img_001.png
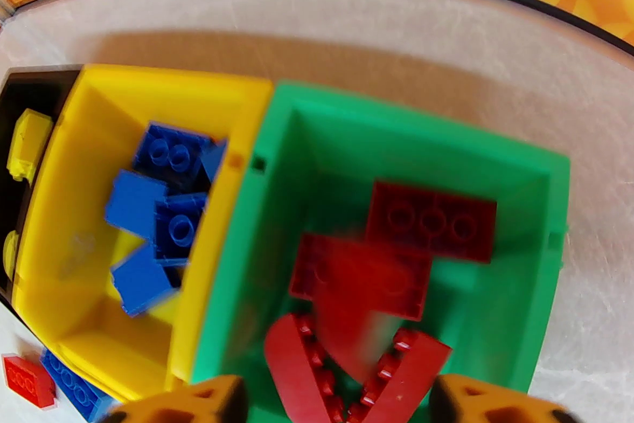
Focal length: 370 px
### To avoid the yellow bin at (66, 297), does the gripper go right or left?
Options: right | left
right

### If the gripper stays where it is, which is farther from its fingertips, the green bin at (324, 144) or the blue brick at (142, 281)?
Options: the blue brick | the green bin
the blue brick

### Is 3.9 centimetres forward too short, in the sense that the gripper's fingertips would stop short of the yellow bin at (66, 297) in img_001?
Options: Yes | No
Yes

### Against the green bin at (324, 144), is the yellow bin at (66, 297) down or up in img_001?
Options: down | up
down

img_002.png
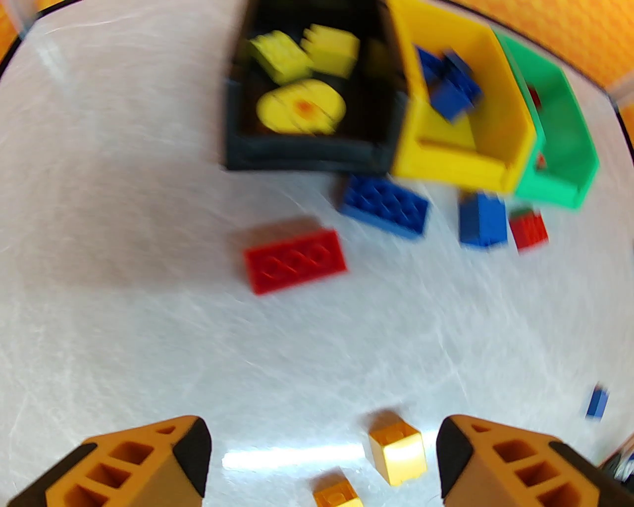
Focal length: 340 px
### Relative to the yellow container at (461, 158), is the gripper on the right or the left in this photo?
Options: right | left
left

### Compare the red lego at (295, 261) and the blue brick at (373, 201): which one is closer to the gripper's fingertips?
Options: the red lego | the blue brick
the red lego

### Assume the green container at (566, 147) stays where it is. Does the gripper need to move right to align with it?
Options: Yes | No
Yes

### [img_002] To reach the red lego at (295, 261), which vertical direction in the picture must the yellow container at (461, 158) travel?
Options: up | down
down

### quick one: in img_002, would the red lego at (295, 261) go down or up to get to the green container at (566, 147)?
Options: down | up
up

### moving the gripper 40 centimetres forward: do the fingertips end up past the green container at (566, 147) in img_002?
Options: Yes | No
Yes

